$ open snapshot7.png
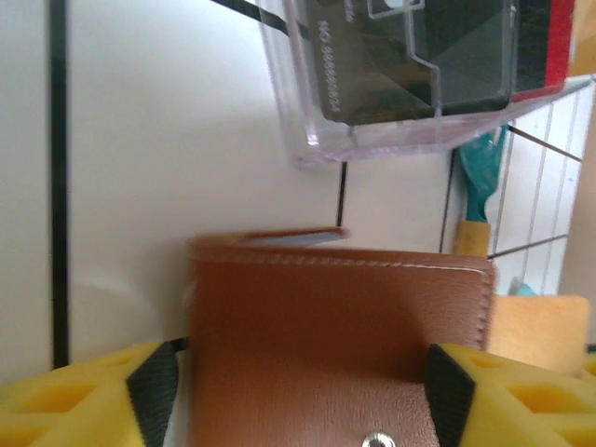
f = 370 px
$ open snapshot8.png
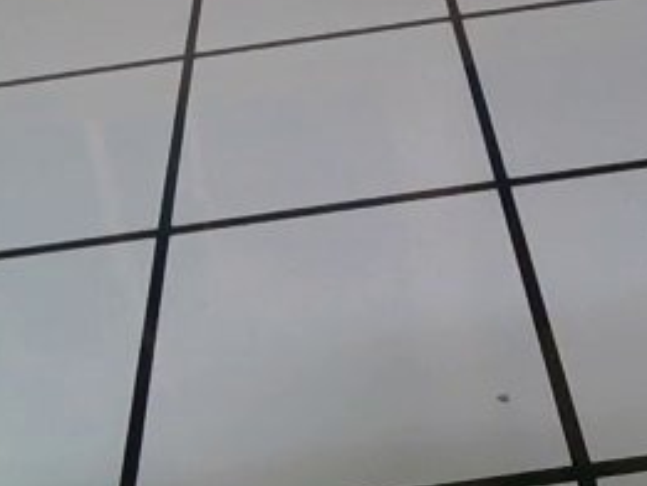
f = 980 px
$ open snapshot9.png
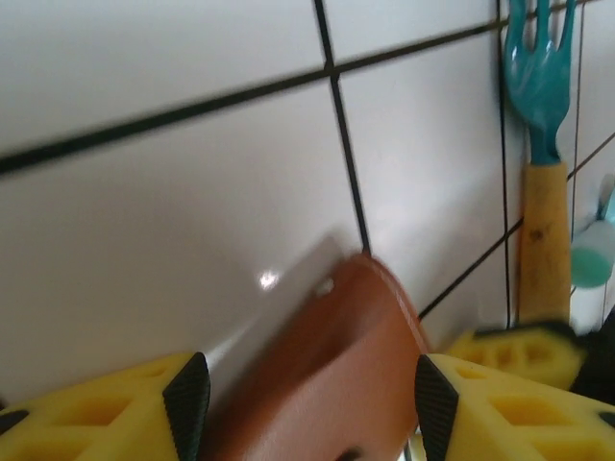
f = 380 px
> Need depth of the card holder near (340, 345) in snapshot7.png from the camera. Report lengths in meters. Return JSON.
{"result_m": 0.094}
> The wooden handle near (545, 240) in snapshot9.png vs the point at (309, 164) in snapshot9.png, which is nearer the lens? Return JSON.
{"result": "point at (309, 164) in snapshot9.png"}
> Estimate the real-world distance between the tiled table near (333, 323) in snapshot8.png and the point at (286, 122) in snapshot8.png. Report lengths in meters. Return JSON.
{"result_m": 0.095}
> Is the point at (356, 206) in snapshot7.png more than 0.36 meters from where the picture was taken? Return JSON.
{"result": false}
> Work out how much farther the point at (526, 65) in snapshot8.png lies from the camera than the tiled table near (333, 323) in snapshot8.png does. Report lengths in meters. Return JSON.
{"result_m": 0.076}
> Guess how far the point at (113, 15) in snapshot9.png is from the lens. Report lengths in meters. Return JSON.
{"result_m": 0.070}
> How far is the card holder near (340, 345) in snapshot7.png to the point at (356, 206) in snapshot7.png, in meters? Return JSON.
{"result_m": 0.077}
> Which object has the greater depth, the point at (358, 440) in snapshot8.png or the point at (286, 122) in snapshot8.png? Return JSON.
{"result": "point at (286, 122) in snapshot8.png"}
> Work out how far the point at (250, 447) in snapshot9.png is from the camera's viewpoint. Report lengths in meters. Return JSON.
{"result_m": 0.089}
